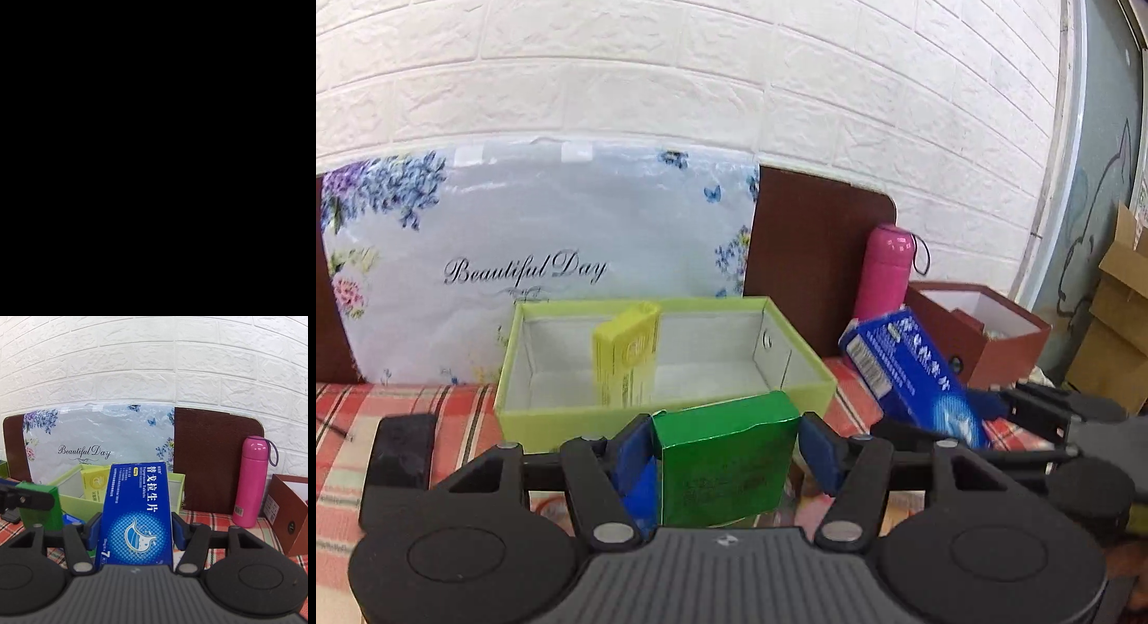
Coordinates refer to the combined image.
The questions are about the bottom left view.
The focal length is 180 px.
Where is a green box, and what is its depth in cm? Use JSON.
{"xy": [44, 520], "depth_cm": 16.4}
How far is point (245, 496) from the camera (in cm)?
32.9
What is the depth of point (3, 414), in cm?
56.3
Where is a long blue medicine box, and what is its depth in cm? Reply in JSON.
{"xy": [137, 509], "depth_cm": 12.9}
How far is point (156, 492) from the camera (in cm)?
13.8
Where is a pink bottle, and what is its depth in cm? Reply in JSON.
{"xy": [250, 480], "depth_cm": 31.6}
